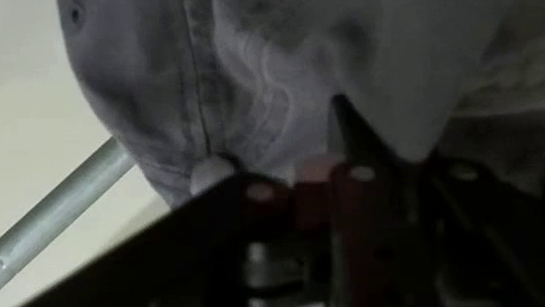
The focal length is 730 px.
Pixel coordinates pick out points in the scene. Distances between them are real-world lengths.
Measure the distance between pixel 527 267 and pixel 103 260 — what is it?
2.25 inches

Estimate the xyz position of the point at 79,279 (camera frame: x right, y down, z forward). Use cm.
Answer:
(-2.6, 1.7, 10.0)

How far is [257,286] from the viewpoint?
4.93 inches

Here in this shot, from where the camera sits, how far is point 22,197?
72.1 centimetres

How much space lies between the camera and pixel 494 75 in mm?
135

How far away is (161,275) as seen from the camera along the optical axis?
0.101 metres

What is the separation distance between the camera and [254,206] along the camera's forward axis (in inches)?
4.64

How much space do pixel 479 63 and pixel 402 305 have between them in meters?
0.057

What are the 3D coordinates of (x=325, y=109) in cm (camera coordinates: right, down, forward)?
(1.2, -1.0, 16.3)

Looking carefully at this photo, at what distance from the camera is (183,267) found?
0.338ft

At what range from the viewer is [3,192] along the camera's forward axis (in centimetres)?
72.5

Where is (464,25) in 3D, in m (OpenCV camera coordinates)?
(0.033, -0.022, 0.126)

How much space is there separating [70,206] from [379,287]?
1.755ft

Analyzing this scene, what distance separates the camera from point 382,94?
0.466 feet

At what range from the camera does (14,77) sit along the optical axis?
2.551 feet
